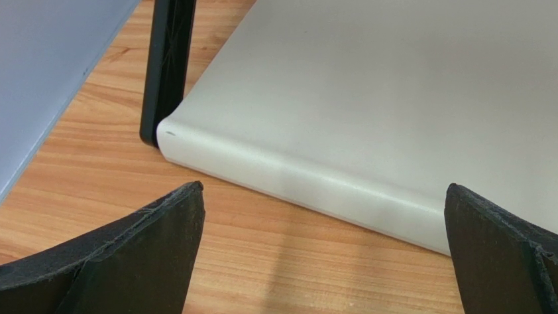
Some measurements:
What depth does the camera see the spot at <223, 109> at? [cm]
Approximately 26.9 cm.
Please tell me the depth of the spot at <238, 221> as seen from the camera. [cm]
Approximately 25.4 cm.
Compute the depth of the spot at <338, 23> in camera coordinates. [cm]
Approximately 29.1 cm.
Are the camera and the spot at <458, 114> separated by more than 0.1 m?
Yes.
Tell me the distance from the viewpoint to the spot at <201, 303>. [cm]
Approximately 23.2 cm.
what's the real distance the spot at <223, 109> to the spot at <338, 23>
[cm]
Approximately 10.0 cm.
